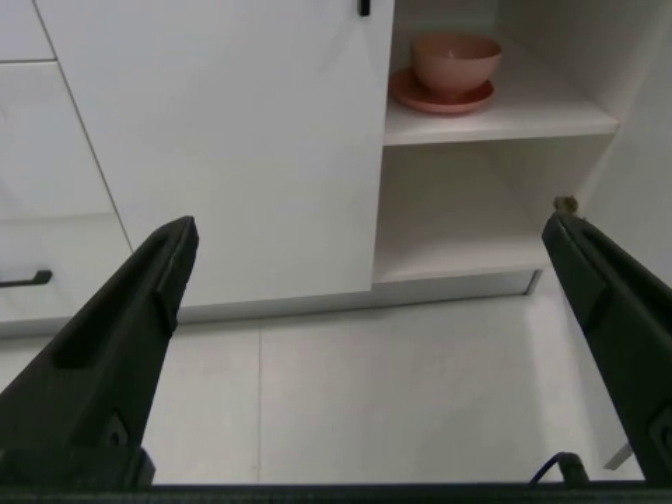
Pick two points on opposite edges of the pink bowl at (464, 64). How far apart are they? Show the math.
True size ~ 12.3 cm
Edge pixels: (413, 64), (497, 64)
Size in the image = 497 - 413 = 84 px
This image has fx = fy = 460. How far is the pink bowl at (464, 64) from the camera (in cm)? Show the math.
Depth = focal length * true size / size in the image = 460 * 12.3 / 84 = 67.4 cm
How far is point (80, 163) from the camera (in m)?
0.591
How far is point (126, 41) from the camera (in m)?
0.505
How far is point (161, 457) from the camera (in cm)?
69.3
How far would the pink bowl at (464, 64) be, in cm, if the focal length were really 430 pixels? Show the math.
Depth = focal length * true size / size in the image = 430 * 12.3 / 84 = 63.0 cm
